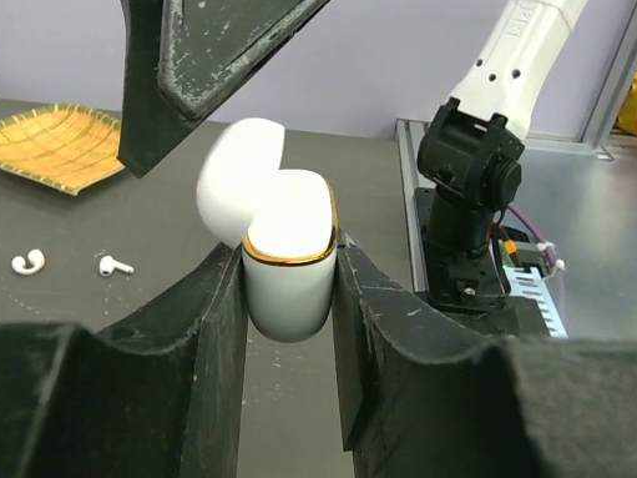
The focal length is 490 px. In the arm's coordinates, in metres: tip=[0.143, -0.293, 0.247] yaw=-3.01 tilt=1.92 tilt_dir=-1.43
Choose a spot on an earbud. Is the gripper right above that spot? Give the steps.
Earbud: at (35, 256)
Where the gripper would land: (289, 241)
Error right in the image: about -0.241 m
Error up in the image: about 0.240 m (measured parallel to the ground, though from here the point appears below the landing spot)
Image right, in the arm's axes = (cos(yaw), sin(yaw)) = (cos(-3.01), sin(-3.01)) = (-0.991, -0.131)
Image up, in the arm's axes = (-sin(yaw), cos(yaw)) = (0.131, -0.991)
Move = error right * image right + error up * image up = -0.241 * (-0.991, -0.131) + 0.240 * (0.131, -0.991) = (0.270, -0.206) m
New position = tip + move = (0.143, -0.293) + (0.270, -0.206) = (0.413, -0.499) m
Distance to move = sqrt(0.270^2 + (-0.206)^2) = 0.340 m
Lined up (within 0.02 m)? 0.340 >= 0.02, so no
